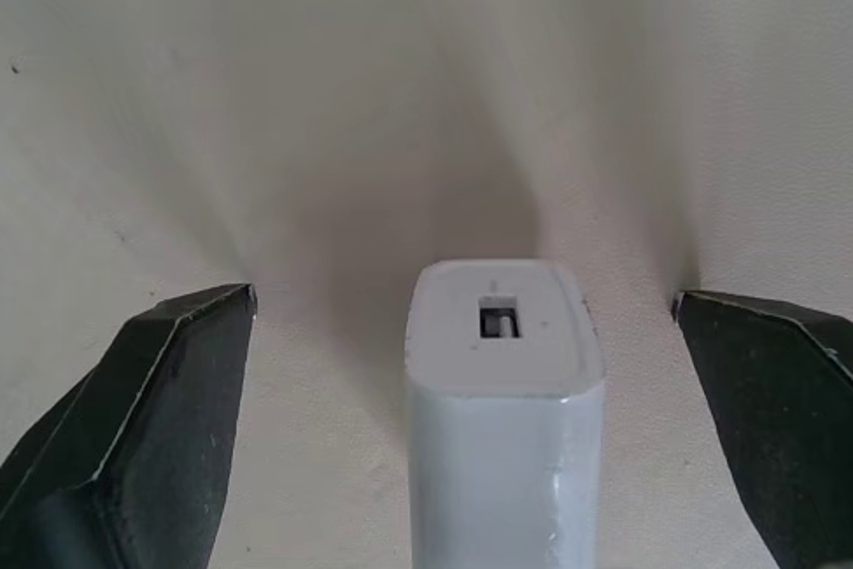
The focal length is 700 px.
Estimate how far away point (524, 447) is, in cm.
7.4
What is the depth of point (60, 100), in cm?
10.3
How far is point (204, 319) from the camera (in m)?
0.08
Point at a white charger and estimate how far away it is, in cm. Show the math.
Position in the image: (507, 373)
Endpoints: (410, 449), (599, 449)
Apparent size = 599 - 410 = 189 px
Real size: about 2.1 cm
Depth = focal length * real size / apparent size = 700 * 2.1 / 189 = 7.8 cm
